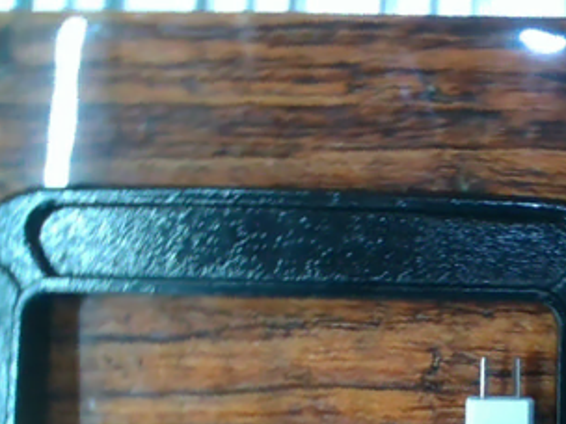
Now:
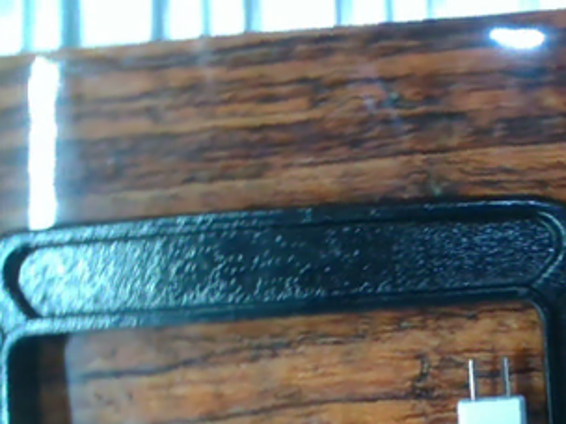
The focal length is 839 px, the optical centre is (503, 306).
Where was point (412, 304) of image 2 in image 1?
[430, 296]
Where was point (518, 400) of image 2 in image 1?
[527, 402]
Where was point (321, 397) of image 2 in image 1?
[330, 380]
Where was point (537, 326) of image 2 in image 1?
[552, 330]
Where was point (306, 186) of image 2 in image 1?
[335, 170]
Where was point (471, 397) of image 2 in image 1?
[481, 394]
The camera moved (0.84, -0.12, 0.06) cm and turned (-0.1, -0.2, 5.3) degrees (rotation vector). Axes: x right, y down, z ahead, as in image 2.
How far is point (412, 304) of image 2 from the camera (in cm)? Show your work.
Same point in image 1: (430, 296)
Lens distortion: small
Without the rotation = (430, 296) rotated by (0.1, 0.2, -5.3) degrees = (432, 301)
Disparity in x = 432 - 412 = 20 px
Pixels from centre = 432 - 503 = -71 px
Depth = (focal length * move right - pixels from centre * move ahead) / disparity = (839 * 0.84 - (-71) * 0.06) / 20 = (704.76 - (-4.26)) / 20 = 709.02 / 20 = 35.5 cm
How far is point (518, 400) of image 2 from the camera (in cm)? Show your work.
Same point in image 1: (527, 402)
Lens distortion: small
Without the rotation = (527, 402) rotated by (0.1, 0.2, -5.3) degrees = (539, 398)
Disparity in x = 539 - 518 = 21 px
Pixels from centre = 539 - 503 = 36 px
Depth = (focal length * move right - pixels from centre * move ahead) / disparity = (839 * 0.84 - 36 * 0.06) / 21 = (704.76 - 2.16) / 21 = 702.6 / 21 = 33.5 cm
